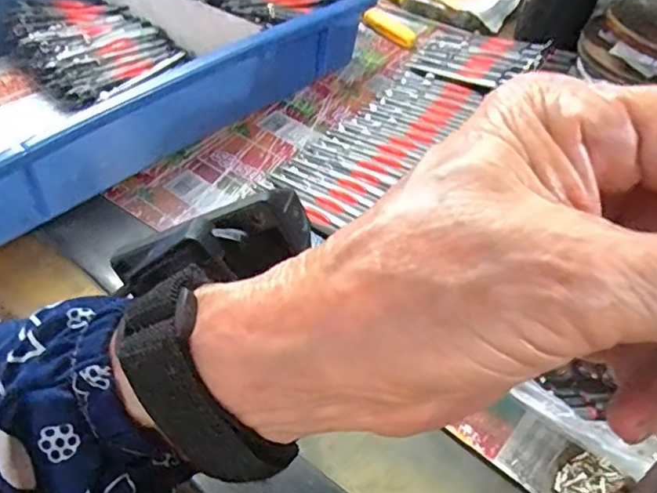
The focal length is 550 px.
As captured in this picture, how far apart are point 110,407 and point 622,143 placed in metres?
0.138

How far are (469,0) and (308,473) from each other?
0.563 meters

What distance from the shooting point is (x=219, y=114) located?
18.56 inches

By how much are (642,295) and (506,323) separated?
0.023 metres

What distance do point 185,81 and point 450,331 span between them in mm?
362

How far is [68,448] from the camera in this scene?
0.475ft

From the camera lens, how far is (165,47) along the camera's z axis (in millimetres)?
523

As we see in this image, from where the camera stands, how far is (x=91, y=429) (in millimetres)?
144

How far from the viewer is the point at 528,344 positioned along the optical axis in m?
0.110

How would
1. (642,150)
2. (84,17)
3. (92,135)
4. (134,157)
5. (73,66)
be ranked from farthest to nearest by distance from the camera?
(84,17)
(73,66)
(134,157)
(92,135)
(642,150)

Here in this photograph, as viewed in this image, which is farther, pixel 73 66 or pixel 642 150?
pixel 73 66

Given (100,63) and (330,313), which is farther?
(100,63)

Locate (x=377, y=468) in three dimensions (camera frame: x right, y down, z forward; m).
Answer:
(0.025, 0.122, 0.300)

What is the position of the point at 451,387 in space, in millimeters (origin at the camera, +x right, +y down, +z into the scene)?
(24, 29, 116)

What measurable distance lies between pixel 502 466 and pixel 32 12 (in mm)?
555

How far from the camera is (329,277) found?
0.118m

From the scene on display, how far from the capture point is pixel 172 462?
157mm

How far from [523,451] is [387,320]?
0.802ft

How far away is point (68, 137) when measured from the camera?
354 mm

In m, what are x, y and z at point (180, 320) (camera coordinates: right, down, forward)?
(-0.038, 0.019, 0.134)

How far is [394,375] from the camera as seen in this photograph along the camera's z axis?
113 millimetres

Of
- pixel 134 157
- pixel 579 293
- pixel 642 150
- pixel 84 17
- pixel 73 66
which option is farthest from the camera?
pixel 84 17

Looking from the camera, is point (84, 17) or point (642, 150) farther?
point (84, 17)
